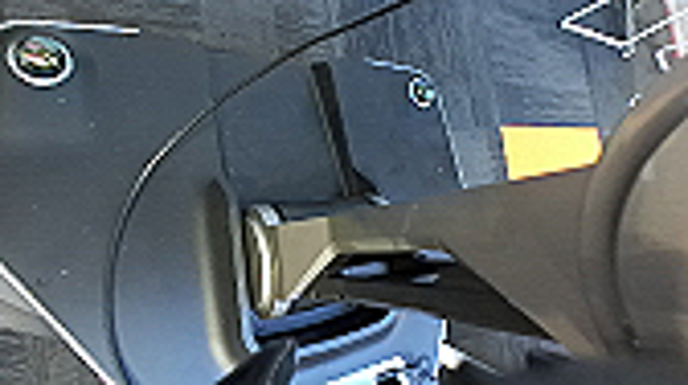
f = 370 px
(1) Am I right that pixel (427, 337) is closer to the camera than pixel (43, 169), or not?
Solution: Nope.
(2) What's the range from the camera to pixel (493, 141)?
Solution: Approx. 1188 mm.
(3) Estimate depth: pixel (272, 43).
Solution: Approx. 845 mm.
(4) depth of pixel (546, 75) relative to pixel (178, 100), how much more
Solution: Approx. 940 mm.
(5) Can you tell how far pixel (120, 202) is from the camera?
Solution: Approx. 388 mm.
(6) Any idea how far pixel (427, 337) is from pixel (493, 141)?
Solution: Approx. 842 mm.
